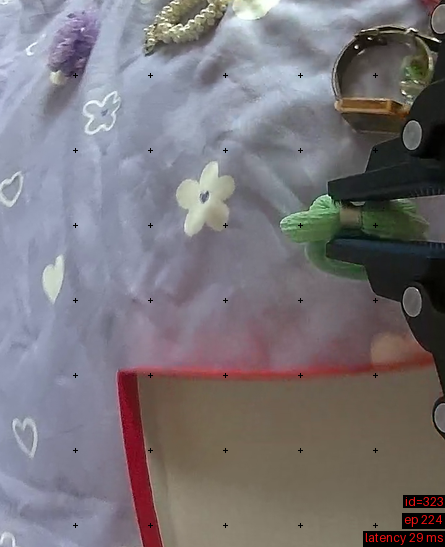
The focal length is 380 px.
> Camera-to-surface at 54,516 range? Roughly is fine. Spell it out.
twenty-seven centimetres
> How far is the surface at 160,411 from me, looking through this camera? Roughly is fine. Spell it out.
twenty-two centimetres
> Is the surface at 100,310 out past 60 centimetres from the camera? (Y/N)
N
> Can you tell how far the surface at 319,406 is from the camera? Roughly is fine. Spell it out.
seventeen centimetres
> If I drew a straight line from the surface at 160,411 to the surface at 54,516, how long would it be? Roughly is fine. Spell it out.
eighteen centimetres
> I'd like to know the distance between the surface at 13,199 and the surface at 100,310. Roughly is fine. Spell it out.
nineteen centimetres
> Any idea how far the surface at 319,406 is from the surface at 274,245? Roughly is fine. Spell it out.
eight centimetres
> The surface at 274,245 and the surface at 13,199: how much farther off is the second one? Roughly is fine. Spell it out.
sixteen centimetres
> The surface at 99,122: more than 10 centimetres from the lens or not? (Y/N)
Y
